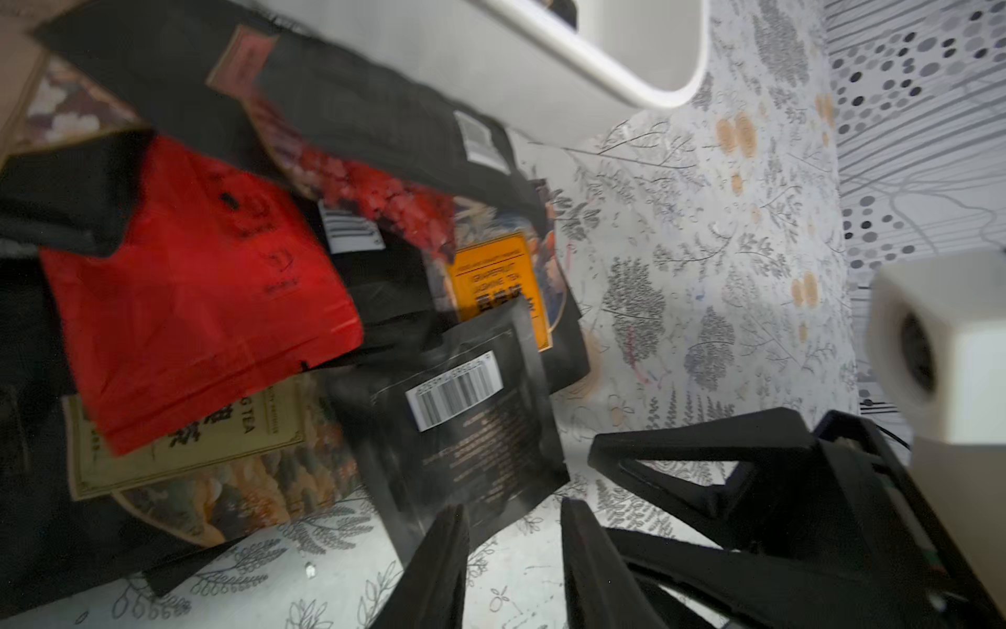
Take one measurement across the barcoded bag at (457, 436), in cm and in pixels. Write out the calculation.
Physical size ~ 7.9 cm
Edges: (360, 472), (550, 403)
Size in pixels = sqrt((550 - 360)**2 + (472 - 403)**2) = 202 px
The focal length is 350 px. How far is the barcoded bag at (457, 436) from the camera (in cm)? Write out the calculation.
Distance = focal length * physical size / size in pixels = 350 * 7.9 / 202 = 13.7 cm
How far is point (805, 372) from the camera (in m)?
0.367
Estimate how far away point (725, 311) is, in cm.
28.4
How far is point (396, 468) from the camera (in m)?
0.128
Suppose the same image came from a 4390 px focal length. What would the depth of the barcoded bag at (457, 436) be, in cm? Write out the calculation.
Distance = focal length * physical size / size in pixels = 4390 * 7.9 / 202 = 171.7 cm
